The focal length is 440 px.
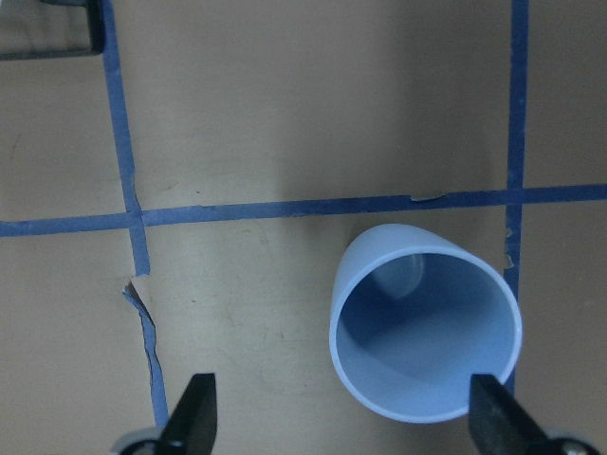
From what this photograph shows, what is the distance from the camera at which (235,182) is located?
277 mm

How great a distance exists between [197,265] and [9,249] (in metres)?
0.12

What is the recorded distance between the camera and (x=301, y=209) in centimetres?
28.0

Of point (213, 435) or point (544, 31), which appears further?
point (544, 31)

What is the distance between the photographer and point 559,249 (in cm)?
28.1

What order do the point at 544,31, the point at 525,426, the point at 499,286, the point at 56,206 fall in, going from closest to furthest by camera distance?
the point at 525,426 → the point at 499,286 → the point at 544,31 → the point at 56,206

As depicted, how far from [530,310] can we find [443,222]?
8.5cm

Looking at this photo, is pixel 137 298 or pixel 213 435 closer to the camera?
pixel 213 435

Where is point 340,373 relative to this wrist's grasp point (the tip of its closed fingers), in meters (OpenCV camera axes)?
(0.002, 0.005, 0.029)

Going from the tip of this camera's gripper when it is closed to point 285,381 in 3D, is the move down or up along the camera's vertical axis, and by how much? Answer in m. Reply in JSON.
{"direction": "down", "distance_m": 0.048}

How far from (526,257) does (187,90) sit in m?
0.24

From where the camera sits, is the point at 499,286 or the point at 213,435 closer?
the point at 213,435

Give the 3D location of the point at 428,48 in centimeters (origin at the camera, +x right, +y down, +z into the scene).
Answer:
(7.2, -10.6, 25.8)

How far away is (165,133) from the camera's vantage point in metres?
0.27

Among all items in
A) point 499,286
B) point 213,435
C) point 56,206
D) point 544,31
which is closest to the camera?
point 213,435

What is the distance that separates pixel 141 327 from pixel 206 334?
0.145ft

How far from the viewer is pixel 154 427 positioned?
315mm

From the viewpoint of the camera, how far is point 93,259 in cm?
29.0

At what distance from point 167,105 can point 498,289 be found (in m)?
0.21

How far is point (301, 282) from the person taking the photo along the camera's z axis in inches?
11.42

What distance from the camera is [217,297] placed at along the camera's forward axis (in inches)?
11.56

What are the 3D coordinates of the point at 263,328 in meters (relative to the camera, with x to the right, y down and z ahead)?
(-0.029, 0.067, 0.297)

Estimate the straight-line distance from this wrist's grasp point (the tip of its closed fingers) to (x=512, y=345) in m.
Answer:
0.08

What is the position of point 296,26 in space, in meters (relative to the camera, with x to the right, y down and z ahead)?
(-0.006, -0.119, 0.258)

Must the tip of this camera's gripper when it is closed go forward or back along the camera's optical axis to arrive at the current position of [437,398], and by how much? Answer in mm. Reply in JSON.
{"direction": "forward", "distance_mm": 43}

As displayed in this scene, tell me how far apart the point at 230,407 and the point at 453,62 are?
0.884ft

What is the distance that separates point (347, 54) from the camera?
26.0 centimetres
